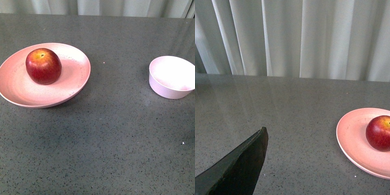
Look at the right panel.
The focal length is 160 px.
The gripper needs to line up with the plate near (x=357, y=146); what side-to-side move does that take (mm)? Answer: 92 millimetres to the right
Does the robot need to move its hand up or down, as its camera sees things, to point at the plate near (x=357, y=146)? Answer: down
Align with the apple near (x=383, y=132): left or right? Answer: right
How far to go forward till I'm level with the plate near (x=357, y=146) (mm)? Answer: 208 millimetres
